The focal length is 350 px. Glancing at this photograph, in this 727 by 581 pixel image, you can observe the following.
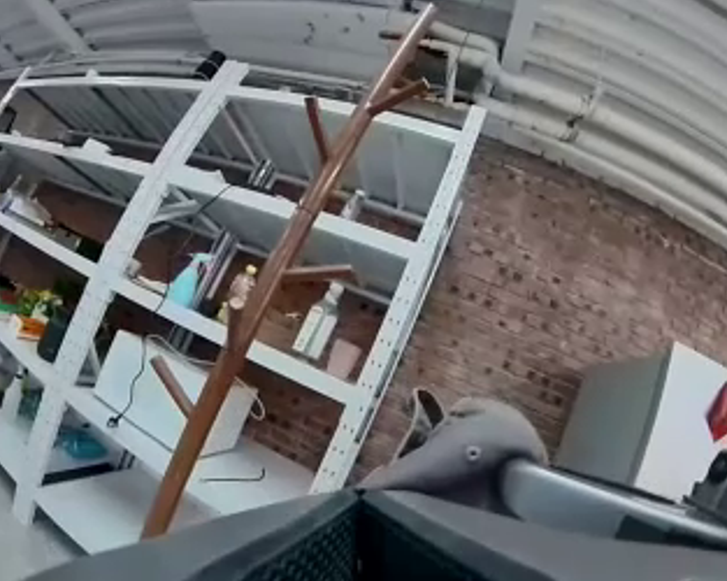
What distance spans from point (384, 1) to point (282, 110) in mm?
792

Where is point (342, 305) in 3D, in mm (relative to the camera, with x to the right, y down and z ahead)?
(-94, 67, 1577)

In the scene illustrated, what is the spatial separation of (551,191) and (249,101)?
4.860ft

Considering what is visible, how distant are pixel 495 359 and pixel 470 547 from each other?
1528 mm

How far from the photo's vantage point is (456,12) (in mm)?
1547

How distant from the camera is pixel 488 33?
1.563m

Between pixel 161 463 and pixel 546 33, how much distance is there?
2.376 metres

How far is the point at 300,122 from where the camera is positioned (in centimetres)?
127.9

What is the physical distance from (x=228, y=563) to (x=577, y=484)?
5.49 inches

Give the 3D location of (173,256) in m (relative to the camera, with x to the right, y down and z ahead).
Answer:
(-1.016, -0.194, 1.739)

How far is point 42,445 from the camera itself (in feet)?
2.922

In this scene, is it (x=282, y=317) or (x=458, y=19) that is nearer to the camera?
(x=282, y=317)

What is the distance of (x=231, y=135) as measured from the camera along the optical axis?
1.575 metres

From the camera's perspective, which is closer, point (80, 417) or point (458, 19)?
point (80, 417)

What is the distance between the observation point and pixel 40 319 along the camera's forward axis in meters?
1.294

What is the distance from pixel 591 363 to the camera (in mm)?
1431

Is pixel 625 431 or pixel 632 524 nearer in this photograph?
pixel 632 524

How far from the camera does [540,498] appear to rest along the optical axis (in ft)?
0.428

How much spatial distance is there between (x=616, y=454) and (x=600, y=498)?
1135 mm

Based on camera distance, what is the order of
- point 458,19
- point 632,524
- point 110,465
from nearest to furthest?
1. point 632,524
2. point 110,465
3. point 458,19

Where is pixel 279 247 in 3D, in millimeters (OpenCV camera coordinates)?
(-107, -56, 443)

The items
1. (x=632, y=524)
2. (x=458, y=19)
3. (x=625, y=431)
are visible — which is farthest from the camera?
(x=458, y=19)

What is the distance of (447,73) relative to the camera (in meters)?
1.520
